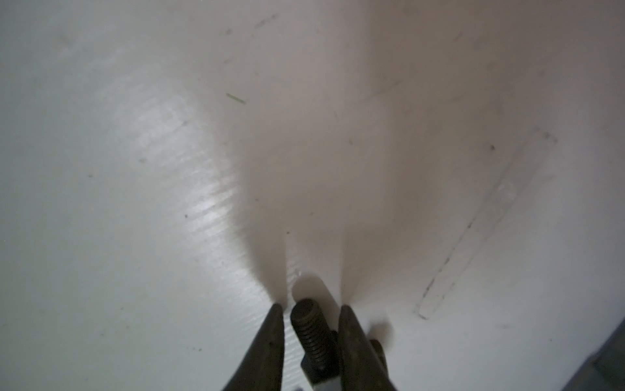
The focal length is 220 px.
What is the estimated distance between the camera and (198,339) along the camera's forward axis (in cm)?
10.1

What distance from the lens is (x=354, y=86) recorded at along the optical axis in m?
0.066

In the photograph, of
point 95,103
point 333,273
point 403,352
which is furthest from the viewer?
point 403,352

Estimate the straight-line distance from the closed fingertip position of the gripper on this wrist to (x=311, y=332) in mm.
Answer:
5

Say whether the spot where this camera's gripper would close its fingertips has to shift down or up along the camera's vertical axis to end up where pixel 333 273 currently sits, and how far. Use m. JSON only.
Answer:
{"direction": "up", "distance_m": 0.020}

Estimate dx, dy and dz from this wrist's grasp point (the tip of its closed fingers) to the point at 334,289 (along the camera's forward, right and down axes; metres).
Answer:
(0.003, 0.011, -0.011)

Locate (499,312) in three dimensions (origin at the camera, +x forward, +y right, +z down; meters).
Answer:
(0.115, 0.099, 0.058)

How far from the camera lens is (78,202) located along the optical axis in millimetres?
70

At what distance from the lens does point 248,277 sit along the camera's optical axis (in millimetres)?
90

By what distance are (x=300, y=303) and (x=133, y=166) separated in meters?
0.077

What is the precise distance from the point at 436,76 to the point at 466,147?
1.04 inches

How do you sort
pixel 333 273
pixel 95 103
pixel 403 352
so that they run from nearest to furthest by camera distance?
pixel 95 103, pixel 333 273, pixel 403 352

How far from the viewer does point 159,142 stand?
0.066 meters

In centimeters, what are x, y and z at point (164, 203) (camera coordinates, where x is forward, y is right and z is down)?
(7.3, -5.0, 0.3)

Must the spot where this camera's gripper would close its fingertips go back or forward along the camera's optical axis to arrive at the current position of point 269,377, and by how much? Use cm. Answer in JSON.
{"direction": "back", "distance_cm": 2.8}

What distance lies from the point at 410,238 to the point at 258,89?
0.077m

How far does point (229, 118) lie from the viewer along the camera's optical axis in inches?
2.57

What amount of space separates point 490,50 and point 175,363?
0.172 m

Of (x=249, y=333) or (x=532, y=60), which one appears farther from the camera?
(x=249, y=333)

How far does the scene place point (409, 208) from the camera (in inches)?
3.32

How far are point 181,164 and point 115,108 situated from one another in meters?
0.021

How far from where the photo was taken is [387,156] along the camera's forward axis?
0.075 meters

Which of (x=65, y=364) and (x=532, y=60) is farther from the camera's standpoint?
(x=65, y=364)

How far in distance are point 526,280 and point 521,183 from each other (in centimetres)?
5.5

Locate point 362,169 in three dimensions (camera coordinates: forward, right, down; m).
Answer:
(0.076, 0.018, -0.008)

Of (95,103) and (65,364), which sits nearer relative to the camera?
(95,103)

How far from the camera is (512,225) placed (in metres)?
0.093
